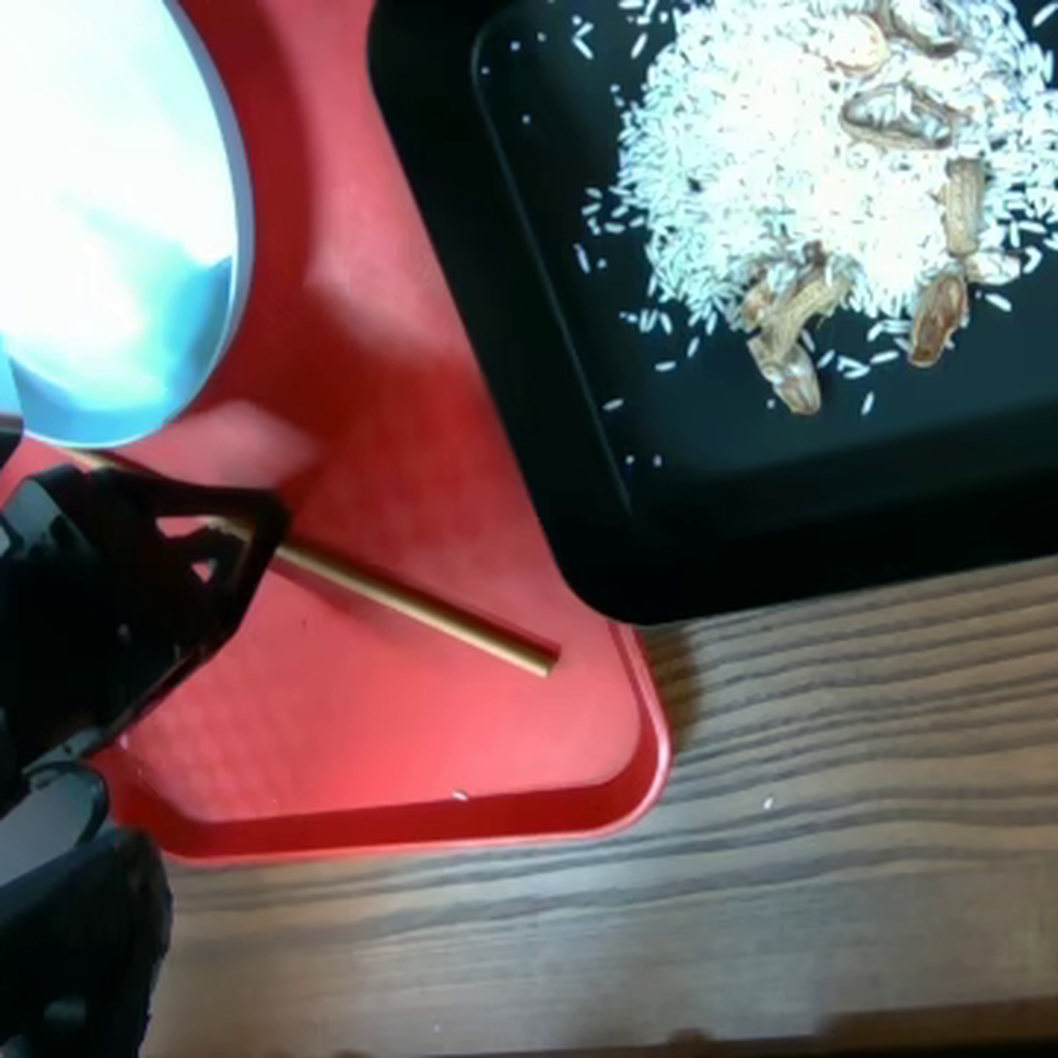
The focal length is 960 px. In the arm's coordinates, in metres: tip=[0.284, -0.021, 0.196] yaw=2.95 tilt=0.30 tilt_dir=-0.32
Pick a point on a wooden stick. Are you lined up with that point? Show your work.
Wooden stick: at (301, 556)
Spot straight below the gripper: (837, 393)
Offset right in the image ≈ -0.194 m
Offset up in the image ≈ -0.080 m
Image right, in the arm's axes = (cos(yaw), sin(yaw)) = (cos(2.95), sin(2.95)) = (-0.982, 0.190)
Image up, in the arm's axes = (-sin(yaw), cos(yaw)) = (-0.190, -0.982)
Move = offset right × image right + offset up × image up = -0.194 × (-0.982, 0.190) + (-0.080) × (-0.190, -0.982) = (0.206, 0.042) m
Goal = tip + move = (0.284, -0.021) + (0.206, 0.042) = (0.490, 0.021) m
Distance to move = √(0.206² + 0.042²) = 0.210 m
Lined up (within 0.02 m)? 0.210 ≥ 0.02, so no
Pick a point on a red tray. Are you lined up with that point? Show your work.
Red tray: at (354, 739)
Spot straight below the gripper: (837, 393)
Offset right in the image ≈ -0.183 m
Offset up in the image ≈ -0.163 m
Image right, in the arm's axes = (cos(yaw), sin(yaw)) = (cos(2.95), sin(2.95)) = (-0.982, 0.190)
Image up, in the arm's axes = (-sin(yaw), cos(yaw)) = (-0.190, -0.982)
Move = offset right × image right + offset up × image up = -0.183 × (-0.982, 0.190) + (-0.163) × (-0.190, -0.982) = (0.211, 0.125) m
Goal = tip + move = (0.284, -0.021) + (0.211, 0.125) = (0.495, 0.104) m
Distance to move = √(0.211² + 0.125²) = 0.245 m
Lined up (within 0.02 m)? 0.245 ≥ 0.02, so no
